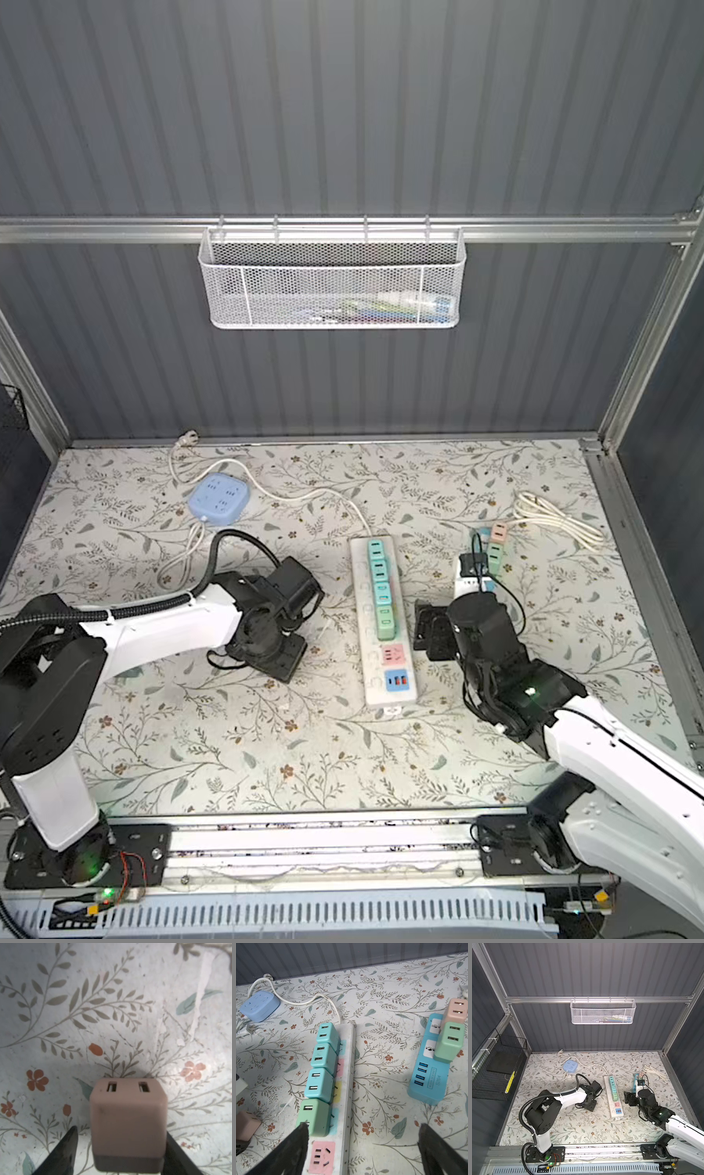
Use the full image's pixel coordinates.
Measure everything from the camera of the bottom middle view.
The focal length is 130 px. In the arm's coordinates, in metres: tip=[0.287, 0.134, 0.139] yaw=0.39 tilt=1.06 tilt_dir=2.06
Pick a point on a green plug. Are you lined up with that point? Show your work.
Green plug: pixel (313, 1117)
Going straight down, the gripper lands at: (377, 1138)
Error right in the image ≈ -0.070 m
Error up in the image ≈ 0.020 m
Image right, in the arm's axes = (cos(yaw), sin(yaw)) = (cos(0.39), sin(0.39)) = (0.925, 0.380)
Image up, in the arm's axes = (-sin(yaw), cos(yaw)) = (-0.380, 0.925)
Move = error right × image right + error up × image up = -0.070 × (0.925, 0.380) + 0.020 × (-0.380, 0.925) = (-0.072, -0.008) m
Target = tip + move = (0.287, 0.134) + (-0.072, -0.008) = (0.215, 0.126) m
Length of the move = √((-0.072)² + (-0.008)²) = 0.072 m
Lined up (within 0.02 m)? 0.072 ≥ 0.02, so no
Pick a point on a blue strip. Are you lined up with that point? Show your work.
Blue strip: pixel (429, 1079)
Going straight down, the gripper lands at: (377, 1138)
Error right in the image ≈ 0.087 m
Error up in the image ≈ 0.070 m
Image right, in the arm's axes = (cos(yaw), sin(yaw)) = (cos(0.39), sin(0.39)) = (0.925, 0.380)
Image up, in the arm's axes = (-sin(yaw), cos(yaw)) = (-0.380, 0.925)
Move = error right × image right + error up × image up = 0.087 × (0.925, 0.380) + 0.070 × (-0.380, 0.925) = (0.054, 0.098) m
Target = tip + move = (0.287, 0.134) + (0.054, 0.098) = (0.341, 0.232) m
Length of the move = √(0.054² + 0.098²) = 0.112 m
Lined up (within 0.02 m)? 0.112 ≥ 0.02, so no
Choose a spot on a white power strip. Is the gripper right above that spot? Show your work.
White power strip: pixel (348, 1083)
Going straight down, the gripper lands at: (377, 1138)
Error right in the image ≈ -0.041 m
Error up in the image ≈ 0.076 m
Image right, in the arm's axes = (cos(yaw), sin(yaw)) = (cos(0.39), sin(0.39)) = (0.925, 0.380)
Image up, in the arm's axes = (-sin(yaw), cos(yaw)) = (-0.380, 0.925)
Move = error right × image right + error up × image up = -0.041 × (0.925, 0.380) + 0.076 × (-0.380, 0.925) = (-0.067, 0.055) m
Target = tip + move = (0.287, 0.134) + (-0.067, 0.055) = (0.220, 0.189) m
Length of the move = √((-0.067)² + 0.055²) = 0.087 m
Lined up (within 0.02 m)? 0.087 ≥ 0.02, so no
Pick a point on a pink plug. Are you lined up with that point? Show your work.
Pink plug: pixel (243, 1127)
Going straight down, the gripper lands at: (377, 1138)
Error right in the image ≈ -0.230 m
Error up in the image ≈ 0.020 m
Image right, in the arm's axes = (cos(yaw), sin(yaw)) = (cos(0.39), sin(0.39)) = (0.925, 0.380)
Image up, in the arm's axes = (-sin(yaw), cos(yaw)) = (-0.380, 0.925)
Move = error right × image right + error up × image up = -0.230 × (0.925, 0.380) + 0.020 × (-0.380, 0.925) = (-0.220, -0.069) m
Target = tip + move = (0.287, 0.134) + (-0.220, -0.069) = (0.067, 0.065) m
Length of the move = √((-0.220)² + (-0.069)²) = 0.231 m
Lined up (within 0.02 m)? 0.231 ≥ 0.02, so no
